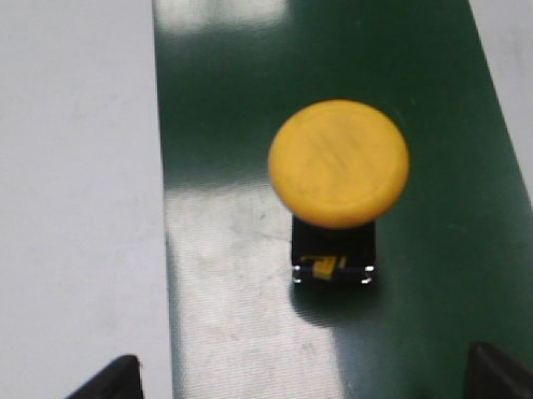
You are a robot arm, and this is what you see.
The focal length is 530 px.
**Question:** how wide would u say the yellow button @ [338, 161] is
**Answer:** 3.5 centimetres

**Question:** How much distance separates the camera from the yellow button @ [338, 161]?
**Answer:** 13.3 centimetres

